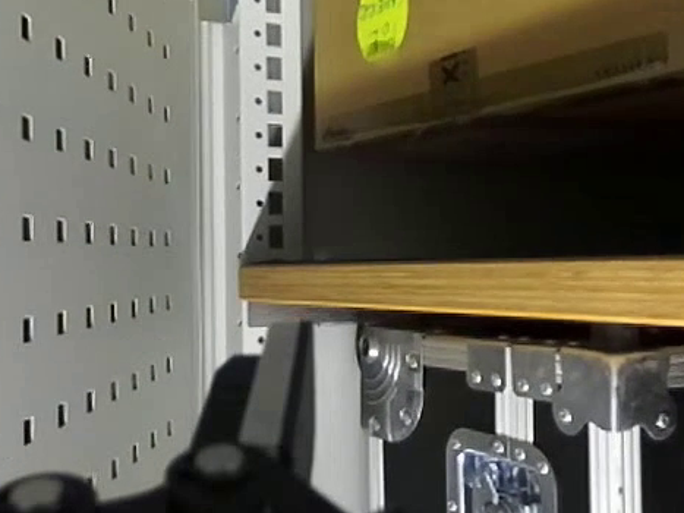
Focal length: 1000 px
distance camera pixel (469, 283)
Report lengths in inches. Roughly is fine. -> 19in
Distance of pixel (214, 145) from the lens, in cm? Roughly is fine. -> 74cm
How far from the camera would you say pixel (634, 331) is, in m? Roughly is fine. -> 0.55m
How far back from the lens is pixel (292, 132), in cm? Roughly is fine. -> 76cm
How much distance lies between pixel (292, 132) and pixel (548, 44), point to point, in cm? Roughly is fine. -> 28cm
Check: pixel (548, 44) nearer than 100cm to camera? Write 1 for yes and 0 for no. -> 1
